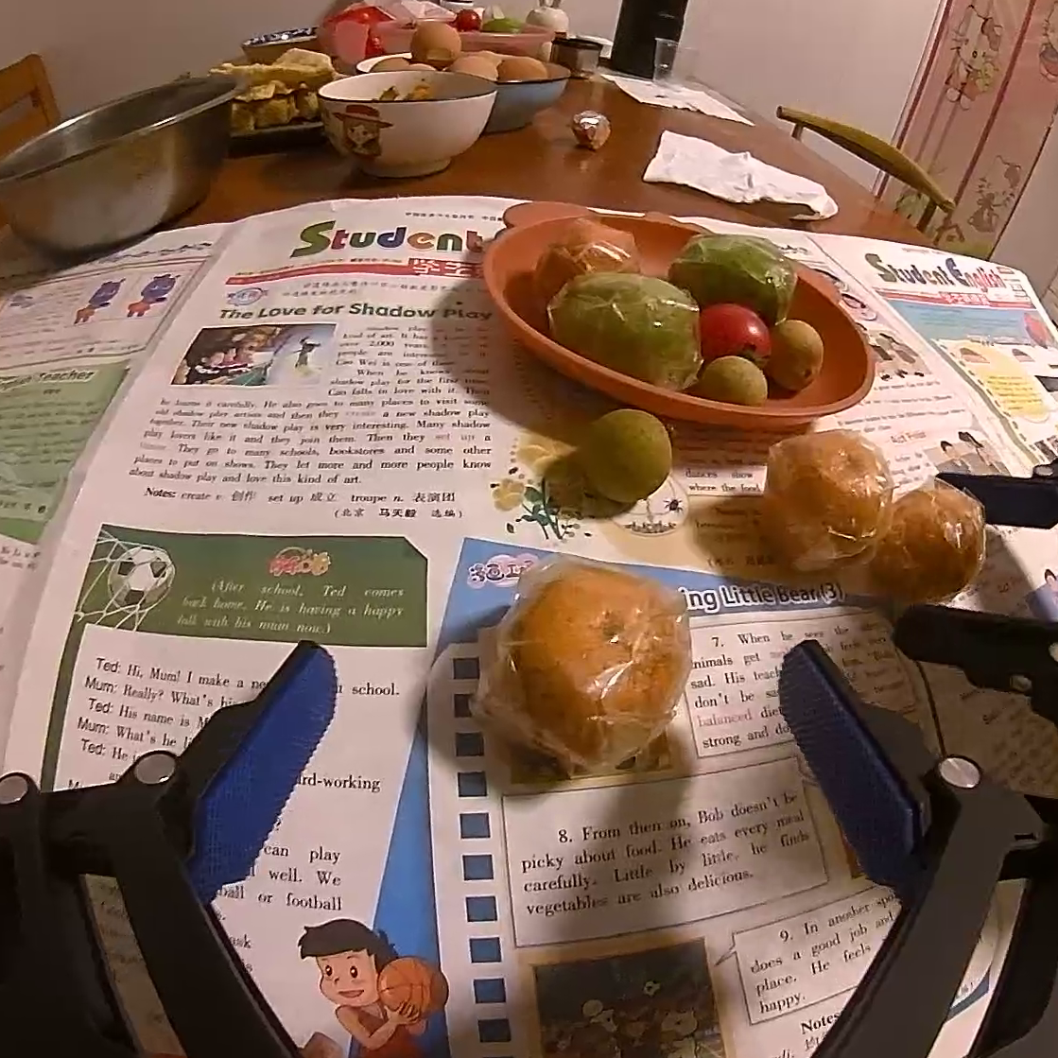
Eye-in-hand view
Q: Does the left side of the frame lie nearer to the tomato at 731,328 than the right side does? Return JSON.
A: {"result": "no"}
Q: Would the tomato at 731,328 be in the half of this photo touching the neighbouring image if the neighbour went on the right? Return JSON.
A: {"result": "yes"}
